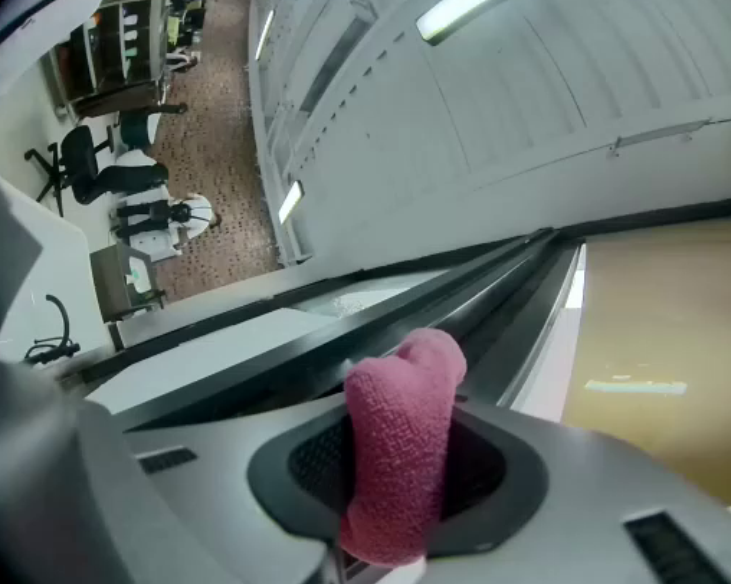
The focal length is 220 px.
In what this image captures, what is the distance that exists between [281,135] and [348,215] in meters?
1.912

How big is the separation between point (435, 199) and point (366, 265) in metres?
0.997

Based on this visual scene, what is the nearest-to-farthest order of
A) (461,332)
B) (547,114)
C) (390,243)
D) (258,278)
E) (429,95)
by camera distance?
(461,332), (547,114), (429,95), (390,243), (258,278)

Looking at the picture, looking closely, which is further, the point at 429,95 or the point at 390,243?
the point at 390,243

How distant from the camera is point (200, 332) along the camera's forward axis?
1365mm

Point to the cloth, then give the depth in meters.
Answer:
(403,438), 0.072 meters

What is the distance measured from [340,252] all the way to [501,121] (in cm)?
200.2

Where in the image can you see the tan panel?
(636, 386)

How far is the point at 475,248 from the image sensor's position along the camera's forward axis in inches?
43.09

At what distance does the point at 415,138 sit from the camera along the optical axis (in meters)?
1.299

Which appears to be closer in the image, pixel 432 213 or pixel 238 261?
pixel 432 213

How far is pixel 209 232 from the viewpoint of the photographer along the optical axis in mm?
3045

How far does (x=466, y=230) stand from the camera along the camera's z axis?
3.796 feet

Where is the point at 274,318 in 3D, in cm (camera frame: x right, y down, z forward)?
(-50.1, 14.6, 117.5)

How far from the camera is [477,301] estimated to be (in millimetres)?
246

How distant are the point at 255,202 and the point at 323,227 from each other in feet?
5.133

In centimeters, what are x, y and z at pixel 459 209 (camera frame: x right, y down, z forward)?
(55.5, -49.8, 116.8)

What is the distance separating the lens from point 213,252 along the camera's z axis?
307.9cm

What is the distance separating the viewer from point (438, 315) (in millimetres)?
220
